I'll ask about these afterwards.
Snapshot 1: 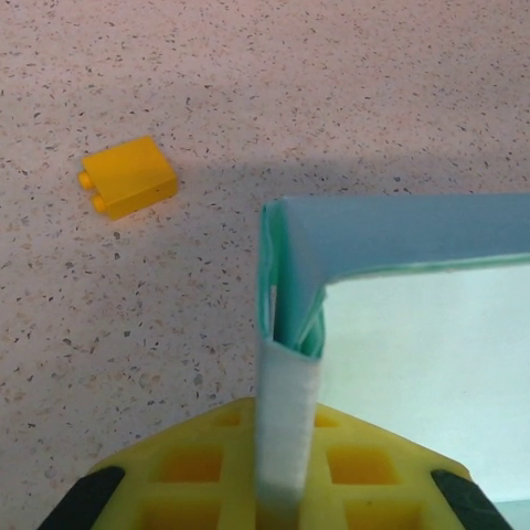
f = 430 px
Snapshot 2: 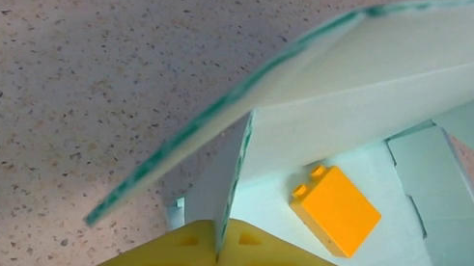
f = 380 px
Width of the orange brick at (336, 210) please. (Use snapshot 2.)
1.6 inches, roughly.
